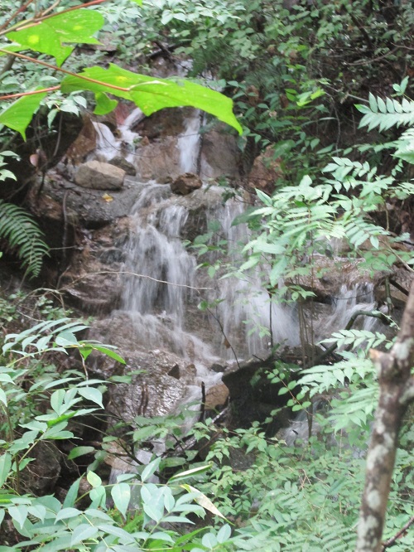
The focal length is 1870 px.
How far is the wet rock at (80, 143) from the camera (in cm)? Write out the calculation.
Endpoints: (91, 119), (68, 163)
Physical size ≈ 31.7 cm
Size in pixels = √((91 − 68)² + (163 − 119)²) = 50 px
Distance from the camera = focal length × physical size / size in pixels = 1870 × 31.7 / 50 = 1185.6 cm
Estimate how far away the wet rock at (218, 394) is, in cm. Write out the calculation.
Endpoints: (217, 383), (217, 408)
Physical size ≈ 13.9 cm
Size in pixels = 408 − 383 = 25 px
Distance from the camera = focal length × physical size / size in pixels = 1870 × 13.9 / 25 = 1039.7 cm
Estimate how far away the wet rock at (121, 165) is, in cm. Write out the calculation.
Endpoints: (111, 158), (135, 174)
Physical size ≈ 18.6 cm
Size in pixels = √((135 − 111)² + (174 − 158)²) = 29 px
Distance from the camera = focal length × physical size / size in pixels = 1870 × 18.6 / 29 = 1199.4 cm
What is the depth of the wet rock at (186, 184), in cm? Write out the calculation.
Endpoints: (170, 184), (202, 184)
Physical size ≈ 19.6 cm
Size in pixels = 202 − 170 = 32 px
Distance from the camera = focal length × physical size / size in pixels = 1870 × 19.6 / 32 = 1145.4 cm
